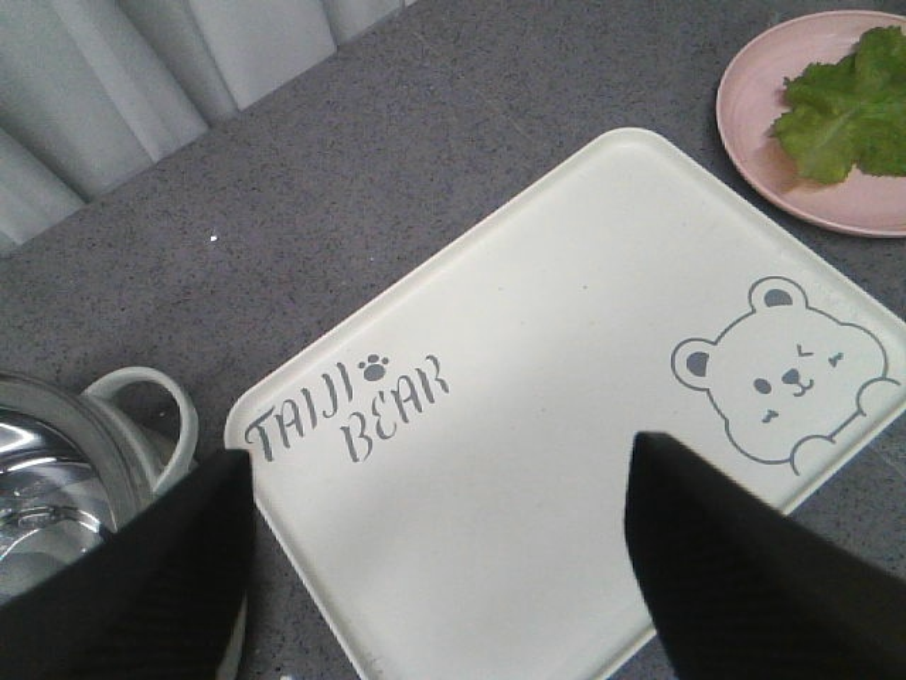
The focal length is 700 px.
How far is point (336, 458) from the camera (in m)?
0.45
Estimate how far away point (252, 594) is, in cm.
42.3
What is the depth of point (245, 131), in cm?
60.5
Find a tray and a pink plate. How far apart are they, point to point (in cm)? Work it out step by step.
Tray: pixel (439, 449), depth ≈ 44.4 cm
Pink plate: pixel (867, 206), depth ≈ 47.8 cm
Difference in the image plane ≈ 32.9 cm
Depth difference = 47.8 - 44.4 = 3.4 cm
Distance = √(difference in the image plane² + depth difference²) = √(32.9² + 3.4²) = 33.1 cm
